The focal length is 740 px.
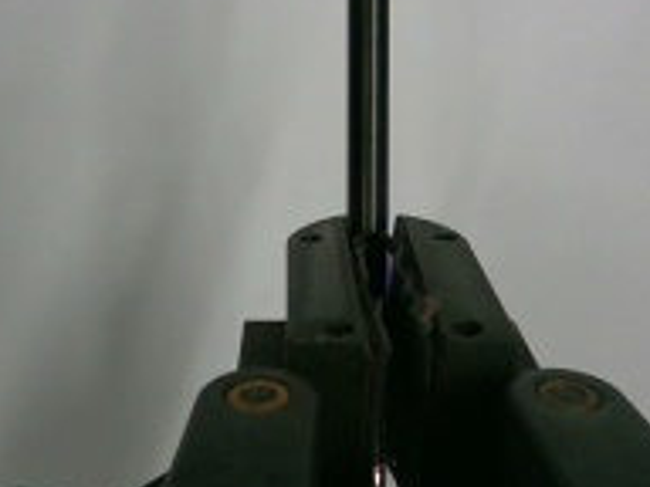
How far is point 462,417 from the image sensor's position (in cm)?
7.7

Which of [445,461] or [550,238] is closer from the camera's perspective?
[445,461]

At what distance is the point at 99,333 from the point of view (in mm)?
178

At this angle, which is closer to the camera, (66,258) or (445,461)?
(445,461)

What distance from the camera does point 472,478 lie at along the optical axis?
78 millimetres

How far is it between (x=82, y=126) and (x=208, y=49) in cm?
3.6

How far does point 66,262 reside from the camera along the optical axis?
0.581 feet

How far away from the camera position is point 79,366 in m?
0.178

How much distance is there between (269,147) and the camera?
183mm

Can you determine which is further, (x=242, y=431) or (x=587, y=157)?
(x=587, y=157)

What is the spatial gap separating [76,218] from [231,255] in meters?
0.039

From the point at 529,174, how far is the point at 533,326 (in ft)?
0.129

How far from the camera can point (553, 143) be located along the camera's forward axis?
0.629 ft

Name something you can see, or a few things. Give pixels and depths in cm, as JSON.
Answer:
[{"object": "rod", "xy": [363, 38], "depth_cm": 9.0}]

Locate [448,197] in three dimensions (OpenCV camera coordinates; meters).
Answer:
(0.031, -0.012, 0.189)

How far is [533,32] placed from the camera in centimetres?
19.1

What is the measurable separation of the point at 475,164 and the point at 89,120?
0.097 m

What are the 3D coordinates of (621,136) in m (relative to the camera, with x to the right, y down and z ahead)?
(0.077, -0.028, 0.194)
